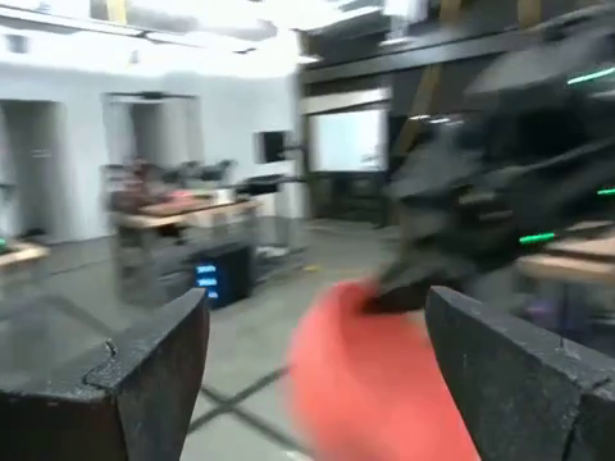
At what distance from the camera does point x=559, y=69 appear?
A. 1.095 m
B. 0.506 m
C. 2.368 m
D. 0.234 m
D.
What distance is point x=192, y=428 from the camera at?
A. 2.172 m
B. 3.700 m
A.
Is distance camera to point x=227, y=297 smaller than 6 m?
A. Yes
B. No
A.
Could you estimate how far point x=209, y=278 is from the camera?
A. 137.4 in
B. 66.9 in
A.
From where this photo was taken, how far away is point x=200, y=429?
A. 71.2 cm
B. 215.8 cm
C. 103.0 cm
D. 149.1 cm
B.
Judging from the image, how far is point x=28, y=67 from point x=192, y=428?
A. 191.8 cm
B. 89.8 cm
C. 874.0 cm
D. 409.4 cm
D.
